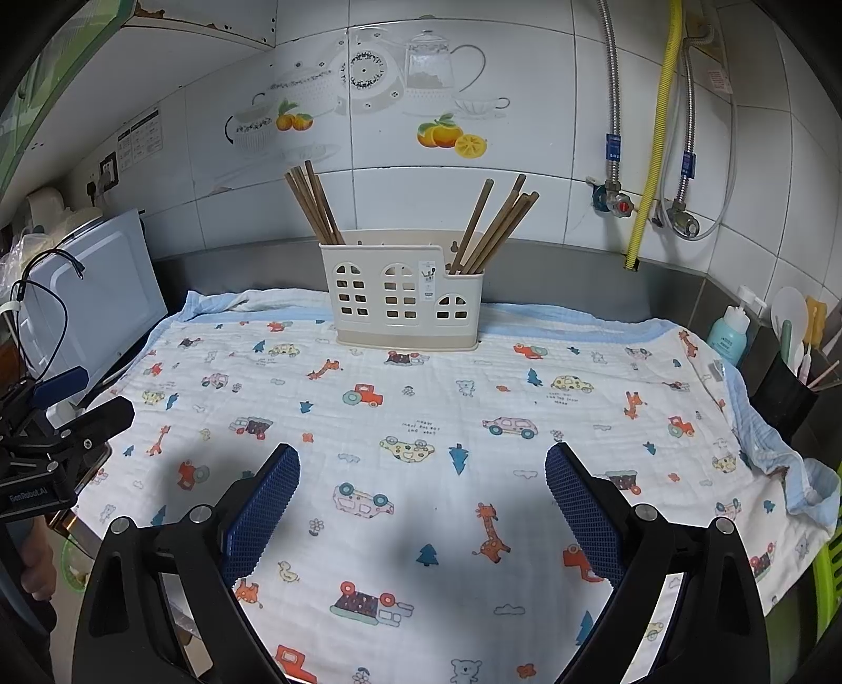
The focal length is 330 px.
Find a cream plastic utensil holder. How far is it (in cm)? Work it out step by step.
Location: (393, 290)
Edge pixels: (329, 290), (481, 290)
Size in pixels = 481 - 329 = 152 px
True size ≈ 18.9 cm
Depth = focal length × true size / size in pixels = 330 × 18.9 / 152 = 41.0 cm
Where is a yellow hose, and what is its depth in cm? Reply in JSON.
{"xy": [653, 167], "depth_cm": 33.0}
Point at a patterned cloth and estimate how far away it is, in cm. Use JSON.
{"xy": [422, 552], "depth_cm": 21.6}
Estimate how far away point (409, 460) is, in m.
0.29
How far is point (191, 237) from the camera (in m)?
0.51
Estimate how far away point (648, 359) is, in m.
0.40
